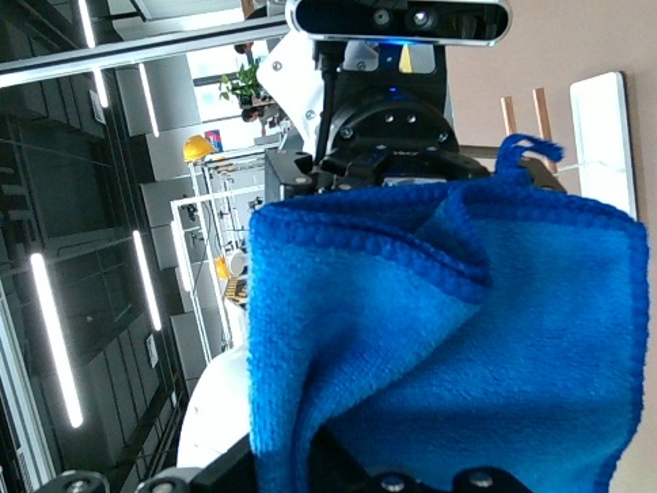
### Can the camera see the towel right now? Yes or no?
Yes

